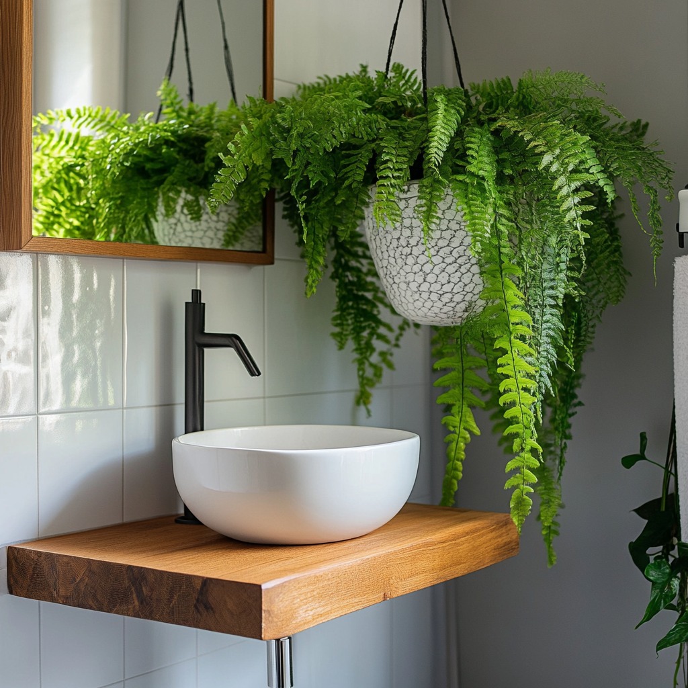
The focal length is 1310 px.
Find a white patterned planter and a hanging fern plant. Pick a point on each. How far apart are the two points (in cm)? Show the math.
White patterned planter: at (425, 274), depth ~ 213.0 cm
Hanging fern plant: at (511, 223), depth ~ 202.1 cm
Offset across the image ~ 14.5 cm
Depth offset = 213.0 - 202.1 = 10.9 cm
Straight-line distance = sqrt(offset across the image**2 + depth offset**2) = sqrt(14.5**2 + 10.9**2) = 18.1 cm
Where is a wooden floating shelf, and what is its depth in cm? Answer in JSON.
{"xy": [255, 572], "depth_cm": 177.2}
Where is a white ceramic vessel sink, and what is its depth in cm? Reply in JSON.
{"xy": [295, 481], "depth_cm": 185.4}
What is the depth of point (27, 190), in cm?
193.7
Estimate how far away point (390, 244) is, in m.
2.150
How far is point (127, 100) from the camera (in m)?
2.087
